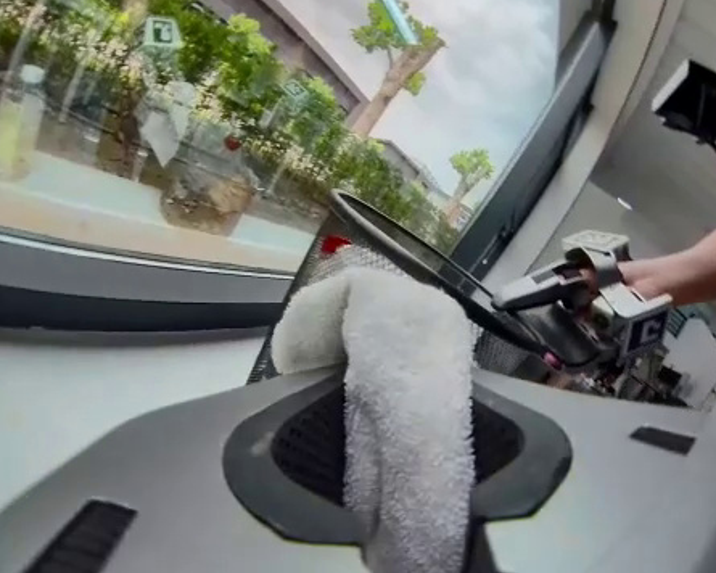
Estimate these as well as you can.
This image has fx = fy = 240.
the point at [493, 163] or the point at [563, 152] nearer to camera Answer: The point at [493, 163].
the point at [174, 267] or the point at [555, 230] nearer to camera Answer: The point at [174, 267].
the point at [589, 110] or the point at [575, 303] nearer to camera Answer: The point at [575, 303].
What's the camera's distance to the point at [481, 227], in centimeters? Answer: Around 99.0 cm.
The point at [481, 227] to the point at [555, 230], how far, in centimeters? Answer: Around 99.2 cm.
